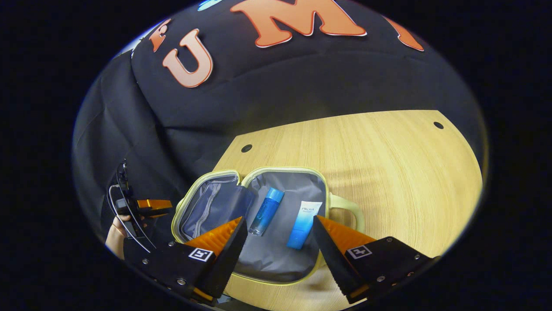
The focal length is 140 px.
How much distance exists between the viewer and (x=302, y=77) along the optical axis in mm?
392

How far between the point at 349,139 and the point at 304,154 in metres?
0.161

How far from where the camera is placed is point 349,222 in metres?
0.230

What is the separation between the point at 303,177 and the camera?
313 mm

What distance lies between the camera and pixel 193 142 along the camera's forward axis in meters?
0.722

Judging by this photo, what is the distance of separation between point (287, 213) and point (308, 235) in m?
0.082

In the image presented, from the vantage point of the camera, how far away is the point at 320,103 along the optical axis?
467 millimetres

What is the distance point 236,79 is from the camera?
0.425m

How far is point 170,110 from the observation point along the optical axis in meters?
0.562

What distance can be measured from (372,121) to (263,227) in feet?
1.753

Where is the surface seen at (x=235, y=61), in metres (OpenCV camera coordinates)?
(-0.135, -0.365, 0.360)

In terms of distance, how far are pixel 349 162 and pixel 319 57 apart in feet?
1.219

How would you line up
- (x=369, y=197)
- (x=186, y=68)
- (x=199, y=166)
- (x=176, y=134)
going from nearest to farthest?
1. (x=369, y=197)
2. (x=186, y=68)
3. (x=176, y=134)
4. (x=199, y=166)

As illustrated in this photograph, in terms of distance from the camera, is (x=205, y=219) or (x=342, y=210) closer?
(x=342, y=210)

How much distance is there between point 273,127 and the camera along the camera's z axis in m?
0.662

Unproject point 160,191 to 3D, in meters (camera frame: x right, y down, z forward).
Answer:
(-0.800, 0.269, 0.691)

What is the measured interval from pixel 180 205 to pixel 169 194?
0.569m

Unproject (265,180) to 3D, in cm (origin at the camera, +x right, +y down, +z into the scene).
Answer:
(-2.8, 7.5, 37.0)

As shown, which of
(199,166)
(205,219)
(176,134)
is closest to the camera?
(205,219)

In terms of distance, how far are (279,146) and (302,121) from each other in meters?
0.161

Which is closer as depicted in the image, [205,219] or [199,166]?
[205,219]

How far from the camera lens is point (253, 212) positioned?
31.8 cm

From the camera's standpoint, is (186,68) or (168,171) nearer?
(186,68)
